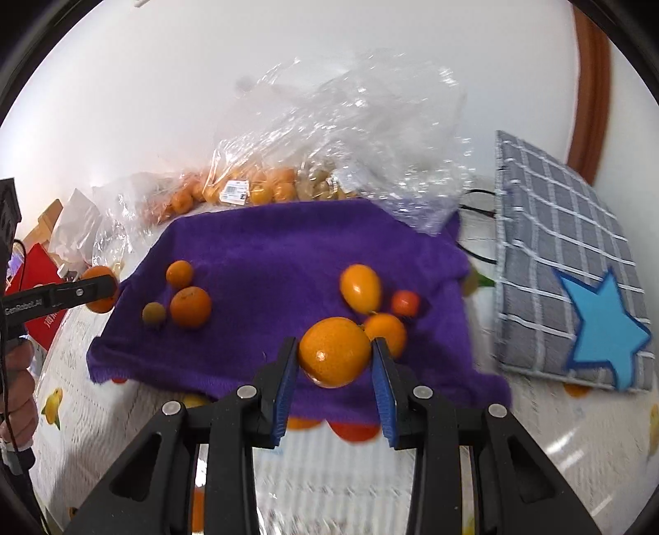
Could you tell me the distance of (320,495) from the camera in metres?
0.119

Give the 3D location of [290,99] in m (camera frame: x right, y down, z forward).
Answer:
(-0.065, -0.270, 0.308)

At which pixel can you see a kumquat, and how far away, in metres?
(361, 287), 0.194 metres

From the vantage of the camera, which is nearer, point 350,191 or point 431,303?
point 431,303

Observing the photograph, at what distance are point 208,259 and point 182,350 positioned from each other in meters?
0.120

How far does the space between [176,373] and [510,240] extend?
0.314 meters

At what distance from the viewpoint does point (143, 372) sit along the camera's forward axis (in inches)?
6.11

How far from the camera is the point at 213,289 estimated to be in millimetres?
243

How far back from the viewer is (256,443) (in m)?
0.064

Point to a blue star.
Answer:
[577,296]

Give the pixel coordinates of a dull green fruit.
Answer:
[153,313]

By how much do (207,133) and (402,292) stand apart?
44.9 centimetres

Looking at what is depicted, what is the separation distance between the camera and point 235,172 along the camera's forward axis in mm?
359

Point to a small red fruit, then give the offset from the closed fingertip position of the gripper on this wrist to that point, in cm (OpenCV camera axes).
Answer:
(405, 303), offset (5.3, -1.9, 5.8)

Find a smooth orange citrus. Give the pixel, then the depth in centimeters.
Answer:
(335, 352), 10.3 centimeters

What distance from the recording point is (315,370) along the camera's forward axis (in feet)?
0.341

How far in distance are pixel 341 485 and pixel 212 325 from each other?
17.1 centimetres

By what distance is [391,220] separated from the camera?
0.822 ft

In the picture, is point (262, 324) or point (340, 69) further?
point (340, 69)

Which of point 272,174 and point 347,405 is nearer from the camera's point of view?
point 347,405

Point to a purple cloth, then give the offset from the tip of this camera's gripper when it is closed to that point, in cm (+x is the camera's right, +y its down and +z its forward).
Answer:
[272,247], offset (-6.9, -7.2, 14.7)

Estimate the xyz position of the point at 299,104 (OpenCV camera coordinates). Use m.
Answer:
(-0.050, -0.258, 0.309)

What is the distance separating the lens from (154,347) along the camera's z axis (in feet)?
0.655
